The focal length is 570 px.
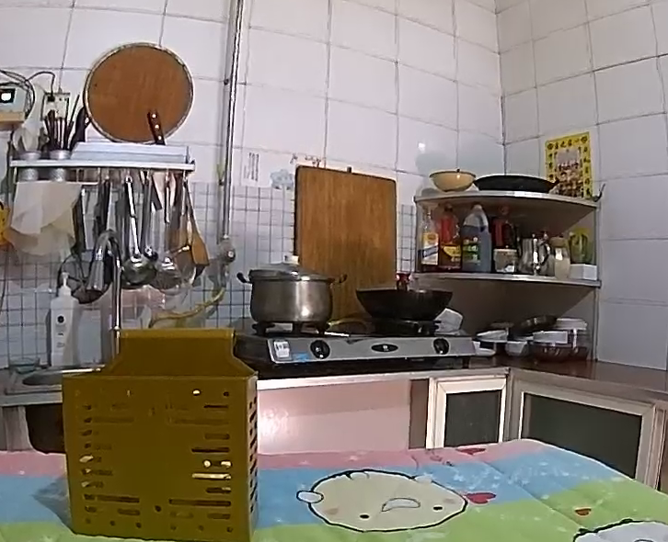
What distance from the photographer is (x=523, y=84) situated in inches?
99.59

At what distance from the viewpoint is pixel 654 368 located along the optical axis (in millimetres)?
1857

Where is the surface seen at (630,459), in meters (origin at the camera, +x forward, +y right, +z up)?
(1.332, 0.815, -0.480)

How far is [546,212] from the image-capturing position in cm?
220.8

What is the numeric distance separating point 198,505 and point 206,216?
5.147ft

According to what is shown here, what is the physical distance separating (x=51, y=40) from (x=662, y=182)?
2.21 metres

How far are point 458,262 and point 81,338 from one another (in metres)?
1.44

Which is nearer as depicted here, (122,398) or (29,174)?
(122,398)

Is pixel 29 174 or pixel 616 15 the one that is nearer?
pixel 29 174

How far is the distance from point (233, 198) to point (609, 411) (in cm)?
138.3

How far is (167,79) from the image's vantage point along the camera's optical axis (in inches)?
72.18

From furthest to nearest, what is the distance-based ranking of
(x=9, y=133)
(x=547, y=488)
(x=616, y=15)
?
(x=616, y=15)
(x=9, y=133)
(x=547, y=488)

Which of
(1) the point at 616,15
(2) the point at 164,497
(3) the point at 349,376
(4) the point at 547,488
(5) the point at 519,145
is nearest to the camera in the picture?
(2) the point at 164,497

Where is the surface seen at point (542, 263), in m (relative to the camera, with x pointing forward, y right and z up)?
(2.080, 0.792, 0.053)

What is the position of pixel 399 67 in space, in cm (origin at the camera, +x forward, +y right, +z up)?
(235.4, 27.5, 89.8)

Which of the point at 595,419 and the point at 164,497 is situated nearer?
the point at 164,497

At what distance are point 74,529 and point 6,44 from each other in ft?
5.89

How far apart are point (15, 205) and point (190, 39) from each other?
2.886ft

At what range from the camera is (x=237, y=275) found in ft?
6.23

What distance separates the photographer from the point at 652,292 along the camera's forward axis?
1895 mm

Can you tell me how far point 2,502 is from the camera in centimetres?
42.7

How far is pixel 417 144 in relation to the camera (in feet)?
7.78

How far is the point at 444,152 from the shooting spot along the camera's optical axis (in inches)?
96.18
